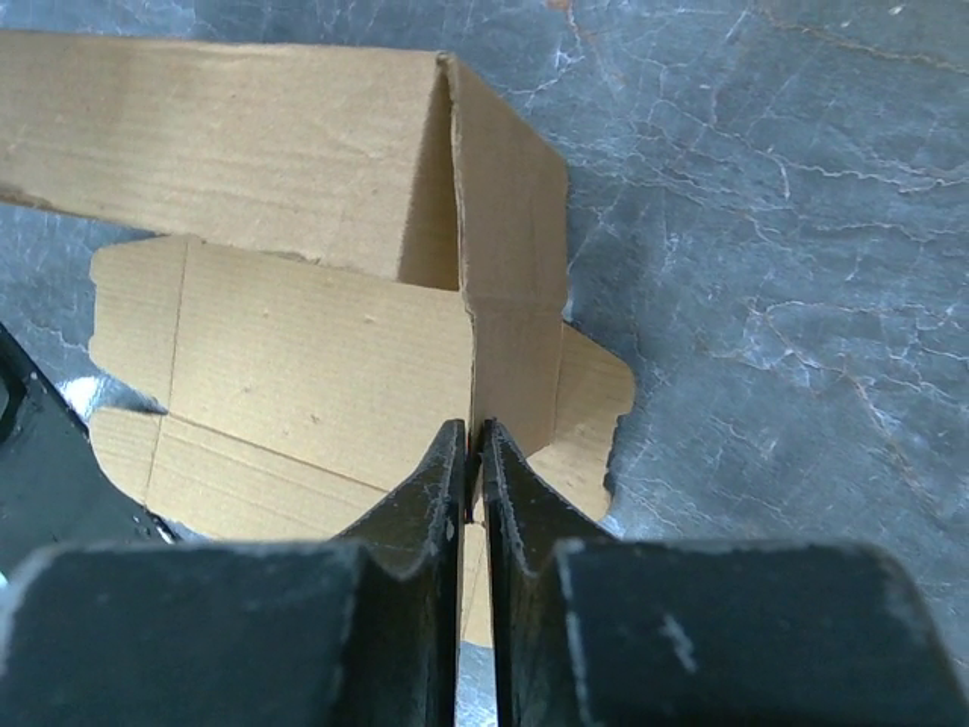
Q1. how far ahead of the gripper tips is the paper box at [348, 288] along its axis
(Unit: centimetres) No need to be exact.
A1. Projected onto the approach axis, the distance from the fingertips to the paper box at [348, 288] comes to 10 cm.

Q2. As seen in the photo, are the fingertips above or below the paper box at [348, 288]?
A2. In the photo, the fingertips are below the paper box at [348, 288].

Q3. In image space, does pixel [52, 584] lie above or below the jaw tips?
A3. In the camera image, pixel [52, 584] is below the jaw tips.

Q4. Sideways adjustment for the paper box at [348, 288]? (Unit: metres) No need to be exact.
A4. The arm's lateral step to align the jaws with the paper box at [348, 288] is 0.05 m to the left.

